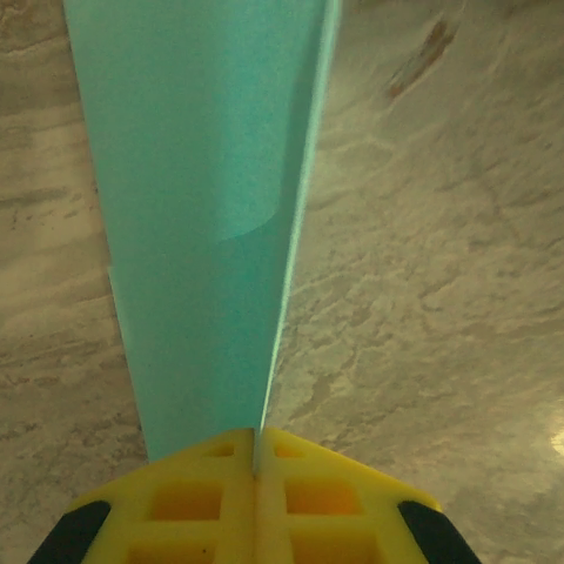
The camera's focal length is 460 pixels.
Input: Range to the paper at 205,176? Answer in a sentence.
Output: The distance from the camera to the paper at 205,176 is 0.108m.
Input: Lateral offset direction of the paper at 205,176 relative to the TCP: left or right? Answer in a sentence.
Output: To bring the tool in line with the paper at 205,176, nudge it left.
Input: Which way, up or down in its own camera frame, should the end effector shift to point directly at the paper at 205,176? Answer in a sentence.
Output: In this camera frame, the fingers aim at the paper at 205,176 once they move up.
